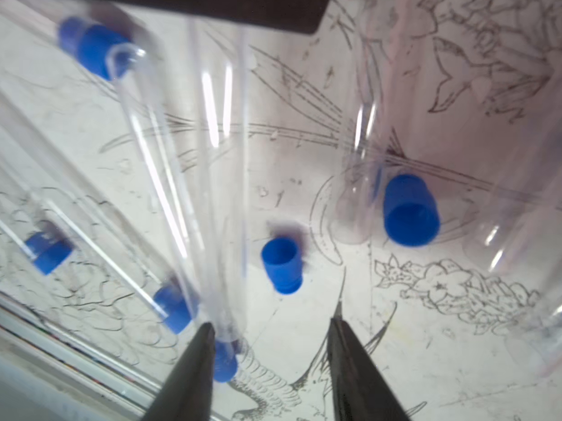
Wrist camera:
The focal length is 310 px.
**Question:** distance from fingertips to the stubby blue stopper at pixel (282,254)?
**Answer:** ~3.3 cm

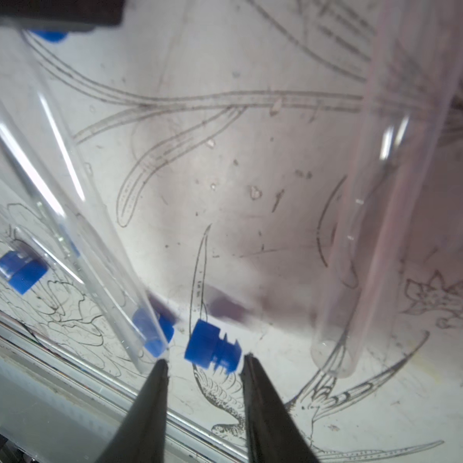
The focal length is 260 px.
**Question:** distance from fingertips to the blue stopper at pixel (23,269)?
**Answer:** ~10.9 cm

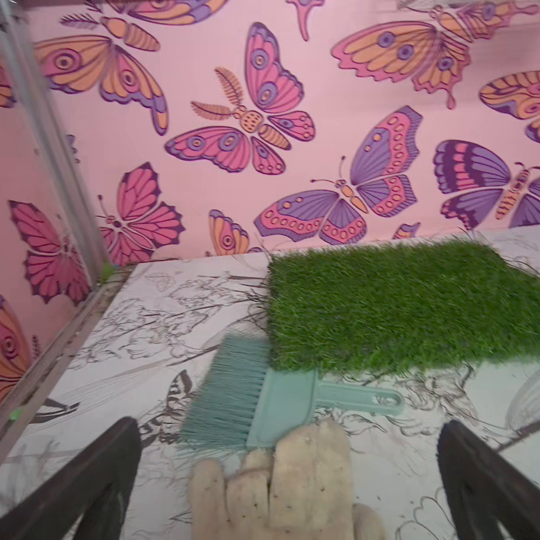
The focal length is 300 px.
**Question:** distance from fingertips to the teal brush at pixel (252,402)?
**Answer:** ~20.5 cm

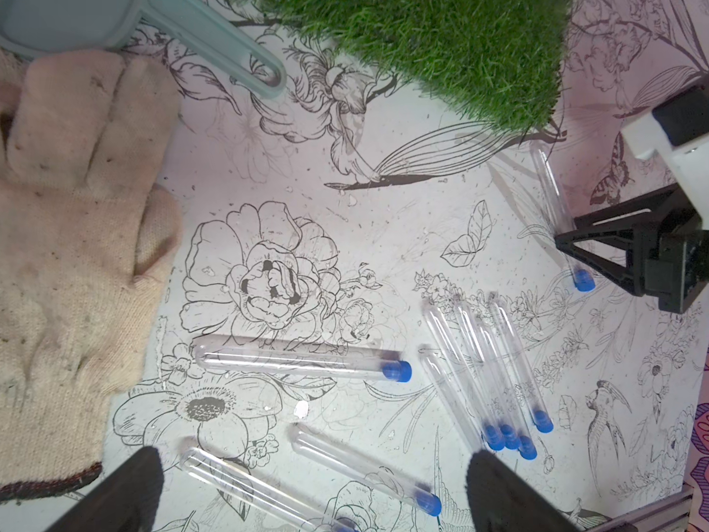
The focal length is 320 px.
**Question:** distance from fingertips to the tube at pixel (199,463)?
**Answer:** ~14.3 cm

